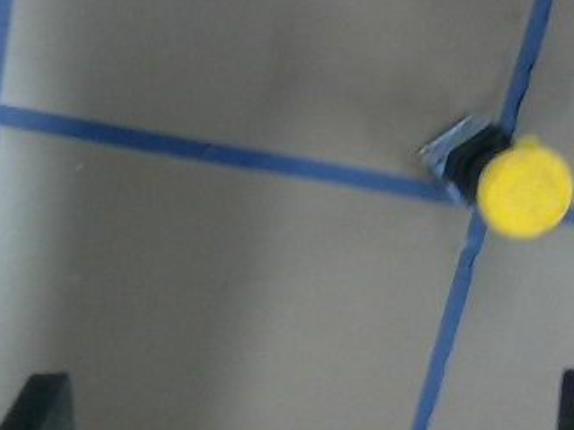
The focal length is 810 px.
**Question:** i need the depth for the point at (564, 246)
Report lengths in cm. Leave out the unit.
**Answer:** 42.2

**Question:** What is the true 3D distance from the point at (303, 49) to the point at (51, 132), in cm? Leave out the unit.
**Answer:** 12.1

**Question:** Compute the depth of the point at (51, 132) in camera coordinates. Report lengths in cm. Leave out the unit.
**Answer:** 36.2

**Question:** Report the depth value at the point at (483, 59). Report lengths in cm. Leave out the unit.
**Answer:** 38.6

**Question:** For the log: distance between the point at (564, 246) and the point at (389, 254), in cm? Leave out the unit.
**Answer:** 9.2

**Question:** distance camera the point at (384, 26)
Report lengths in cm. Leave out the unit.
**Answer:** 37.3

